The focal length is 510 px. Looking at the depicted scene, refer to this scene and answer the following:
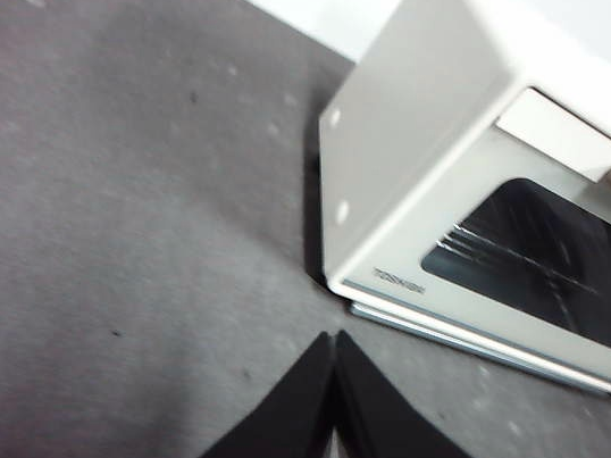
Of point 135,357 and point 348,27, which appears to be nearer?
point 135,357

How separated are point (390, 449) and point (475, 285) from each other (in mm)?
287

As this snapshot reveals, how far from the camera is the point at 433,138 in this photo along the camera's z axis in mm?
279

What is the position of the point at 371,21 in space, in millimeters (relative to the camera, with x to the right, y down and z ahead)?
(89, -279, 686)

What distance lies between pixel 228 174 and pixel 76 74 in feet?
0.434

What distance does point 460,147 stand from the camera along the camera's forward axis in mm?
260

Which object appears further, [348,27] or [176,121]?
[348,27]

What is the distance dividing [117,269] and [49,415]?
0.088 metres

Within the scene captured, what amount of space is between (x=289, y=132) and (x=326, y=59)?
222mm

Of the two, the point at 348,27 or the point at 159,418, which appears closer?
the point at 159,418

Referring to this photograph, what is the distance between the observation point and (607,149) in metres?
0.256

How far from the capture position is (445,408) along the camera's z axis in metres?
0.361

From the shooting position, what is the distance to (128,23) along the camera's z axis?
0.481 m

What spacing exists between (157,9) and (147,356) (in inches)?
15.27

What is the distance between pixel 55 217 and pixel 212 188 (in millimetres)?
116

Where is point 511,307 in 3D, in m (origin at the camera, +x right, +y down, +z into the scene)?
(0.145, 0.055, 0.357)

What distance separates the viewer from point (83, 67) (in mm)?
404

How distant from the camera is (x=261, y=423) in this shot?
0.271 ft

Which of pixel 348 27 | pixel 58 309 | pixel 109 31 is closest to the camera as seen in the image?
pixel 58 309

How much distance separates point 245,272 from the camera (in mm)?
349

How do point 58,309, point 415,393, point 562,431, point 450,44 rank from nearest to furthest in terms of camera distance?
1. point 58,309
2. point 450,44
3. point 415,393
4. point 562,431

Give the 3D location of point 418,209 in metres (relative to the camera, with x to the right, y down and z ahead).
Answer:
(0.064, -0.011, 0.290)

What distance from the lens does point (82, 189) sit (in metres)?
0.325
